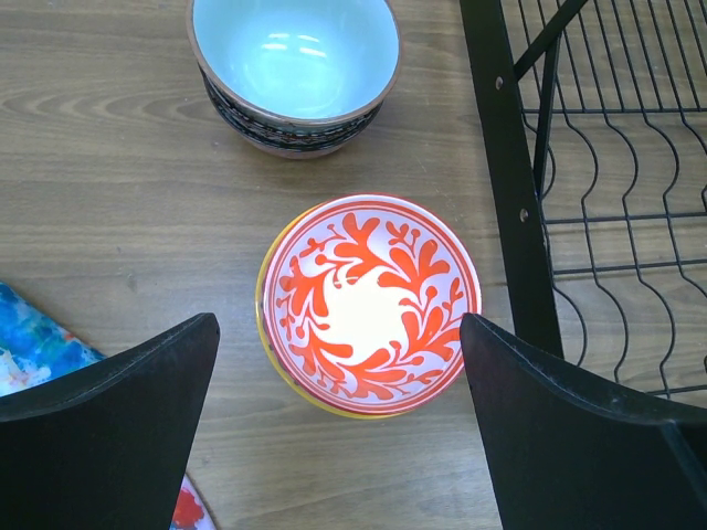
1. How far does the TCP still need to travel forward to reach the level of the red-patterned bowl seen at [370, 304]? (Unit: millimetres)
74mm.
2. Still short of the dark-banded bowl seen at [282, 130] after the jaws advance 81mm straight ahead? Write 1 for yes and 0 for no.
1
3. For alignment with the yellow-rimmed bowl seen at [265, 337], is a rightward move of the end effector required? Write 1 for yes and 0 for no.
0
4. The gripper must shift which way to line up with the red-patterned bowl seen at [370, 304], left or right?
Right.
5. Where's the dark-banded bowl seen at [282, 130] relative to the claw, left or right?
Left.
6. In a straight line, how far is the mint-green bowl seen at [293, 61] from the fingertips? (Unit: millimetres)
195mm.
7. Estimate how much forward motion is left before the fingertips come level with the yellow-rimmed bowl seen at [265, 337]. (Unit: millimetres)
35mm.
